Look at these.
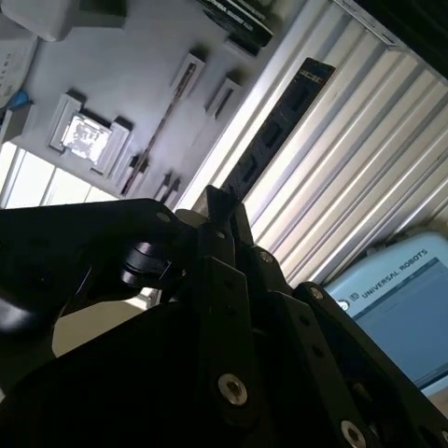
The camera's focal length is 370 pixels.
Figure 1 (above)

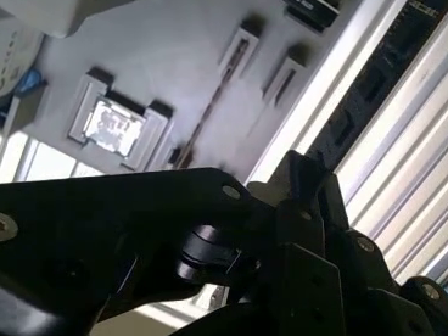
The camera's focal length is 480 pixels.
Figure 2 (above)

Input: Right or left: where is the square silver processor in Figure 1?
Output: Left
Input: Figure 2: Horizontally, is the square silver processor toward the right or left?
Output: Left
